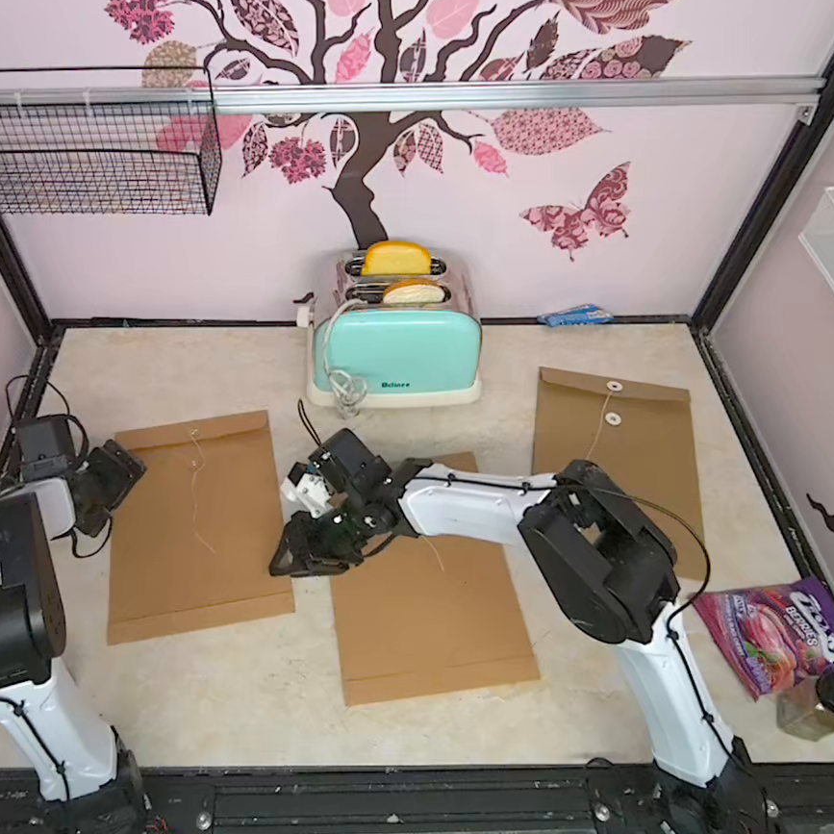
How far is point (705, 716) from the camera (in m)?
0.619
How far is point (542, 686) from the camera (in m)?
0.845
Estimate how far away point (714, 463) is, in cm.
106.2
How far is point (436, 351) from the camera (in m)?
1.017
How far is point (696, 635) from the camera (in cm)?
88.4
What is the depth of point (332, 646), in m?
0.882
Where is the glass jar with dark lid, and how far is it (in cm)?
(816, 708), 75.0 cm
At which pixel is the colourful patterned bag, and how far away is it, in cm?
(780, 636), 84.8 cm
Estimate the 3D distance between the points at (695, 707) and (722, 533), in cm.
42.8
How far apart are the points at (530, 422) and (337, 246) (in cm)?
41.8
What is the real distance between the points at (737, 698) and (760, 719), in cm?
3.0
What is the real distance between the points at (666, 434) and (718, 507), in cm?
13.1
